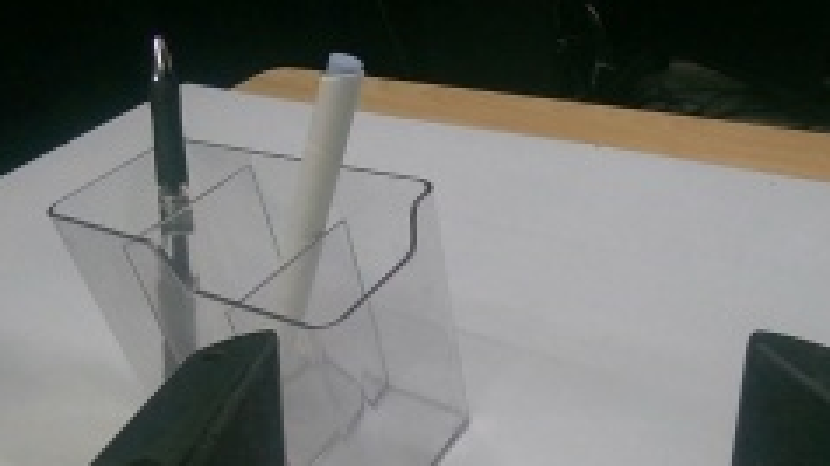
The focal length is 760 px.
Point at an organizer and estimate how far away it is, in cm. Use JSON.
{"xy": [365, 331], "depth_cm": 22.1}
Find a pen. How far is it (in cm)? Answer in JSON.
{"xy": [169, 159], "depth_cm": 28.8}
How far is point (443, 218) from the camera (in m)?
0.42
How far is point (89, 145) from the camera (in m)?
0.59
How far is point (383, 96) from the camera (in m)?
0.63
